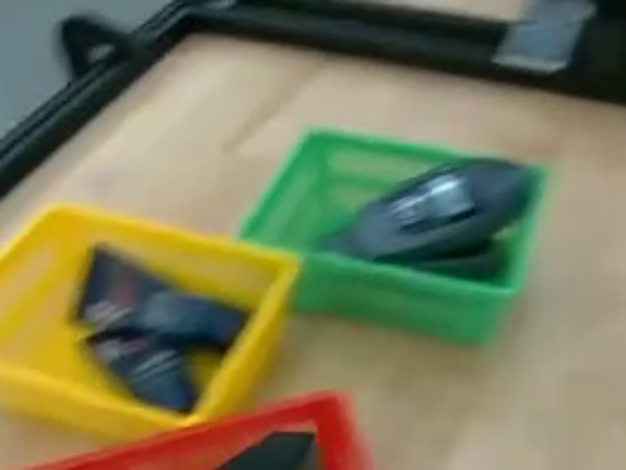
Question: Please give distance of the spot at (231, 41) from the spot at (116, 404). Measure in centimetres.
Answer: Approximately 43.6 cm.

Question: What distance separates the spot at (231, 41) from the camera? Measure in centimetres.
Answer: Approximately 70.6 cm.

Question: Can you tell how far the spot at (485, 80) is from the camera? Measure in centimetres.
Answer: Approximately 62.8 cm.

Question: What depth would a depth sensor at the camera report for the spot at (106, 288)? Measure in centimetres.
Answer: Approximately 44.2 cm.

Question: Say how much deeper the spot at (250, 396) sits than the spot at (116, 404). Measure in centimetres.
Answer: Approximately 6.0 cm.

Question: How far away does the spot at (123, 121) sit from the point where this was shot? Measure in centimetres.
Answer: Approximately 62.3 cm.

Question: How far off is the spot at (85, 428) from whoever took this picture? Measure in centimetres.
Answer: Approximately 38.9 cm.

